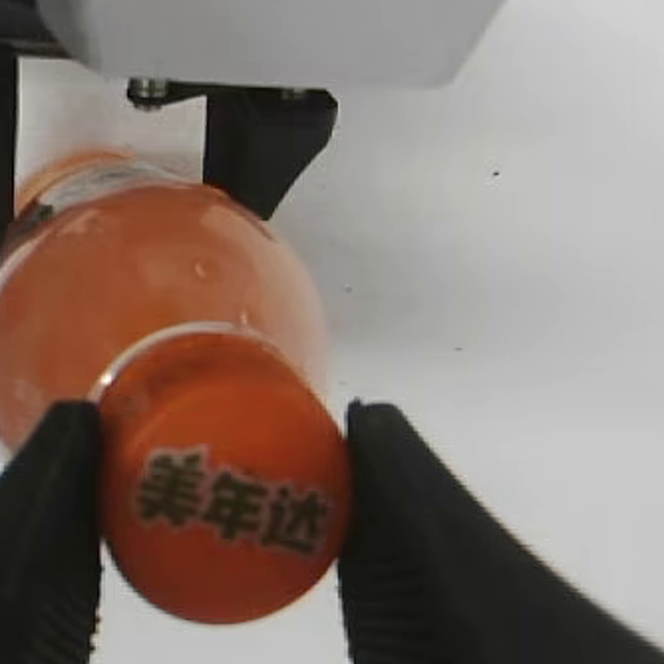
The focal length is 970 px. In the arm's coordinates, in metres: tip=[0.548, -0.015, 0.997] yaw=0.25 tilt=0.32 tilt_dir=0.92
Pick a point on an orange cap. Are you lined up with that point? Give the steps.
Orange cap: pixel (225, 501)
Where the gripper would land: (225, 483)
Gap right in the image ≈ -0.005 m
Gap up in the image ≈ 0.005 m
Image right, in the arm's axes = (cos(yaw), sin(yaw)) = (cos(0.25), sin(0.25)) = (0.969, 0.247)
Image up, in the arm's axes = (-sin(yaw), cos(yaw)) = (-0.247, 0.969)
Move = gap right × image right + gap up × image up = -0.005 × (0.969, 0.247) + 0.005 × (-0.247, 0.969) = (-0.006, 0.004) m
New position = tip + move = (0.548, -0.015) + (-0.006, 0.004) = (0.542, -0.011) m
Length of the move = √((-0.006)² + 0.004²) = 0.007 m
Lined up (within 0.02 m)? 0.007 < 0.02, so yes
